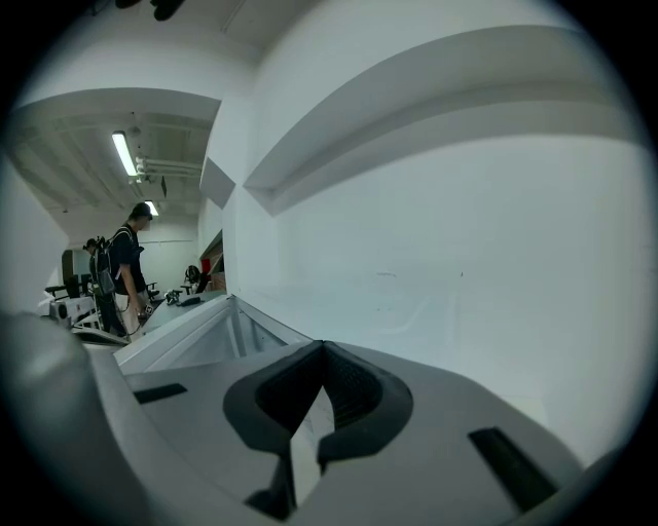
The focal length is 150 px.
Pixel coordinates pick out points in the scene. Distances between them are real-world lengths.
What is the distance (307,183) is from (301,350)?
1.979 ft

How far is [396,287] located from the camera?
0.368m

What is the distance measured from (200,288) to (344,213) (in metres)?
3.261

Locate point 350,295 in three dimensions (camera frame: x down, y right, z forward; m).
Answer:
(0.098, 0.068, 0.467)

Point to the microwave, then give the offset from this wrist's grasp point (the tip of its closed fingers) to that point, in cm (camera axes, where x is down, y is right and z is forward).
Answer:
(222,330), offset (11.5, -25.8, 22.4)

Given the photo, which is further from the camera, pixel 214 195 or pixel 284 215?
pixel 214 195

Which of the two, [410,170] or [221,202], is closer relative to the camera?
[410,170]

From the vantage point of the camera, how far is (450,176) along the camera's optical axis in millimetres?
258

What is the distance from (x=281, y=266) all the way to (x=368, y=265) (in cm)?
47.0

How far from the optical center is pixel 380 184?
37.3cm

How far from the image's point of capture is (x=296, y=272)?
0.652 m

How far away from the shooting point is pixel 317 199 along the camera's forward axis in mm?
537

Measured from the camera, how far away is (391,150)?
33.9 centimetres

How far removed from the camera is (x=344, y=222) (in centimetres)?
46.3

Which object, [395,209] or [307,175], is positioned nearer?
[395,209]

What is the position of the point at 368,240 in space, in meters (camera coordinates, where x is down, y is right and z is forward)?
(-0.062, 0.111, 0.413)

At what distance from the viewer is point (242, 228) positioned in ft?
2.190

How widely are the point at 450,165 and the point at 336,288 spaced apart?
454 millimetres

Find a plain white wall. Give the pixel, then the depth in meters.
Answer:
[464,288], 0.261 meters
